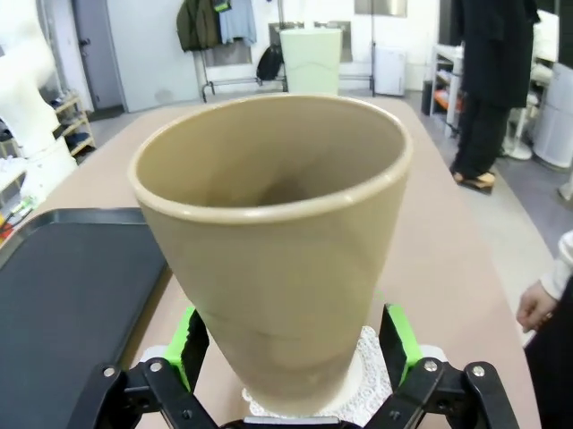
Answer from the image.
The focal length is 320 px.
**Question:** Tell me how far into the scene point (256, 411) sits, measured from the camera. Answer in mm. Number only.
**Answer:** 173

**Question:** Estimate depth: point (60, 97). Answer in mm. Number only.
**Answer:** 2497

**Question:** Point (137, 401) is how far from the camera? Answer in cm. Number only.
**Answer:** 8.7

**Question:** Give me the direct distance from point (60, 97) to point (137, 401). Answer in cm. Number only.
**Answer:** 354.3

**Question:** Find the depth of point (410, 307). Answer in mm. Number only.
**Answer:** 226

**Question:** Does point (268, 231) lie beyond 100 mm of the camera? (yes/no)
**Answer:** No

